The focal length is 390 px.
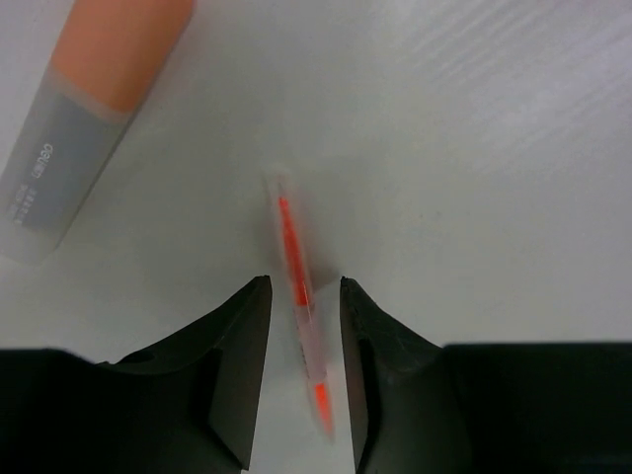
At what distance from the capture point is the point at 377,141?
5.03 inches

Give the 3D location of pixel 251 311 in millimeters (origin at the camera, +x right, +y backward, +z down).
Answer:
(-20, -112, 21)

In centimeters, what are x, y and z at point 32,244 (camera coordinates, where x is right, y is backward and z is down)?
(-11.2, -15.0, 0.3)

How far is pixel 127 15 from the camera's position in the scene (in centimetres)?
10.2

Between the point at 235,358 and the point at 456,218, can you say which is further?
the point at 456,218

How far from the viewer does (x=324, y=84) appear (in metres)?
0.119

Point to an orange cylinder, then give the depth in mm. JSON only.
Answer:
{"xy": [94, 94], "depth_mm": 113}

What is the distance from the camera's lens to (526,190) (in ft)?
0.446

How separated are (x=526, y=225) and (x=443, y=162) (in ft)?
0.140

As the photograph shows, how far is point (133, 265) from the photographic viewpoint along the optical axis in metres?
0.154

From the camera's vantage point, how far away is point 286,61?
11.5 centimetres

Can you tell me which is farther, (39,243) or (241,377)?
(39,243)

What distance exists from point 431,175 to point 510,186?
1.13 inches

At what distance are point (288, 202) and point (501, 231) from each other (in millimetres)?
80

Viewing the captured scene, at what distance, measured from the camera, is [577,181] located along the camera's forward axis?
5.27 inches

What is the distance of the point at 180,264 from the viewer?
15.4 cm

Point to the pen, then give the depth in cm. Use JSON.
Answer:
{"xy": [291, 238], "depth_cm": 14.7}

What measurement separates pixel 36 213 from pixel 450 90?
152 mm

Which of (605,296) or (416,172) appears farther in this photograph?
(605,296)
